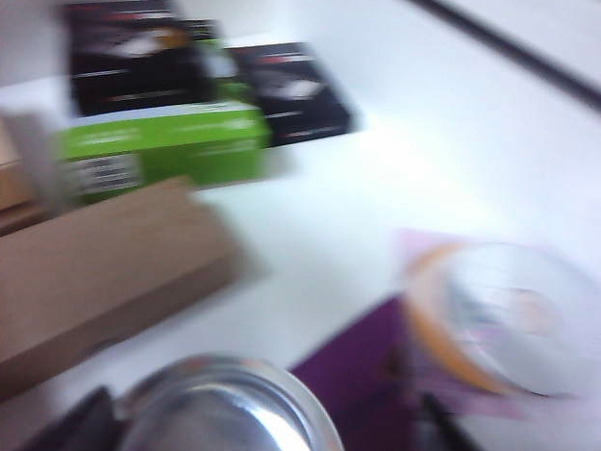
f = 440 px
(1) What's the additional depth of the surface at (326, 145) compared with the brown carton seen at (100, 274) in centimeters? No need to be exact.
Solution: 15
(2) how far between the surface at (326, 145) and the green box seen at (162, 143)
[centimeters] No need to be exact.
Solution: 15
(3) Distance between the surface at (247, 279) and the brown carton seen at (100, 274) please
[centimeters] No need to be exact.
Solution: 9
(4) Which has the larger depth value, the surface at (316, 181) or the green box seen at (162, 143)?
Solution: surface at (316, 181)
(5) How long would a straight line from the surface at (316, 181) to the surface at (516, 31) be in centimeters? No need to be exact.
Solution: 18
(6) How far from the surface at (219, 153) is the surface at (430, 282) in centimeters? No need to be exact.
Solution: 18
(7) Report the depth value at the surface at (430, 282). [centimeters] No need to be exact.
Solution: 31
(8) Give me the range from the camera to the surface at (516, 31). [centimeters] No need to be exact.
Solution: 27
